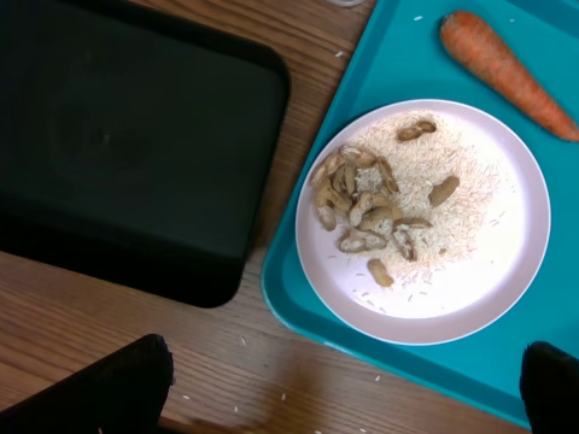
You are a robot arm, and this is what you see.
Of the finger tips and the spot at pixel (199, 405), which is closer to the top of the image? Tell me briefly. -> The finger tips are nearer the top of the image than the spot at pixel (199, 405).
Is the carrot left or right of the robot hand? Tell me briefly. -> Should be right.
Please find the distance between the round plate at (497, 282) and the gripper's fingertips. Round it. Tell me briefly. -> 25 centimeters.
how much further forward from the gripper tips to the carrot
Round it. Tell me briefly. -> Roughly 21 centimeters.
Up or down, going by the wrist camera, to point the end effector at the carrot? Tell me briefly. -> Up, in the image.
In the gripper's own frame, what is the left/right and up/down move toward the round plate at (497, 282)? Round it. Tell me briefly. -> Shift 12 centimeters right and 11 centimeters down.
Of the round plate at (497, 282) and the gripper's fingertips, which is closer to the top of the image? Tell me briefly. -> The round plate at (497, 282) is closer to the top edge than the gripper's fingertips.
